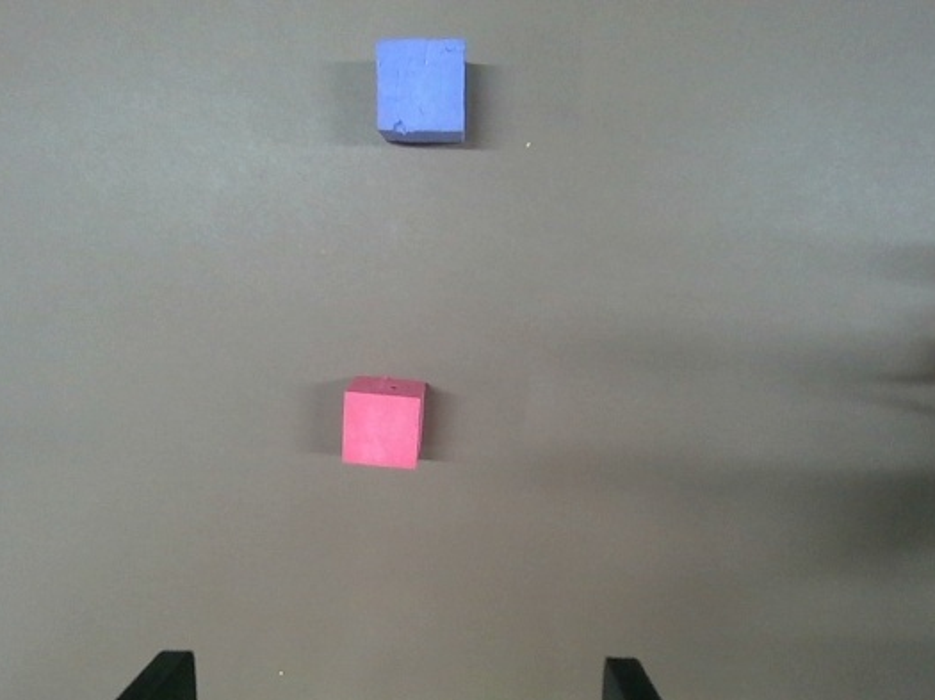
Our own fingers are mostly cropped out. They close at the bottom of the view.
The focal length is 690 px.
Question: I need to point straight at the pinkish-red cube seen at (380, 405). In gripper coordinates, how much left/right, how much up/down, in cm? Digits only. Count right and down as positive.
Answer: -4.0, -5.2

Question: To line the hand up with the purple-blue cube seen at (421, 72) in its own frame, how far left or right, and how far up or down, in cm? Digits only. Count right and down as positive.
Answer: -0.6, -28.4

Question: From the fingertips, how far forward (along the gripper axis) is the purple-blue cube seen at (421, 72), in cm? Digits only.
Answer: 33.5

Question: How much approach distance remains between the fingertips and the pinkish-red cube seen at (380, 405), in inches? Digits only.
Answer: 15.0

